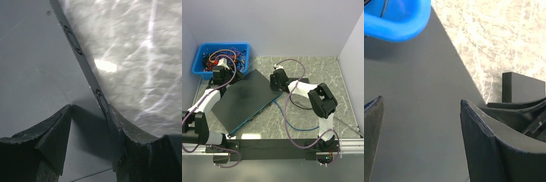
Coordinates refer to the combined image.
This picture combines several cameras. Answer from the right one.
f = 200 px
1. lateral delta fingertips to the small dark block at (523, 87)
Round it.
23 centimeters to the right
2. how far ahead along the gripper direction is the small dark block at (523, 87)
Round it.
21 centimeters
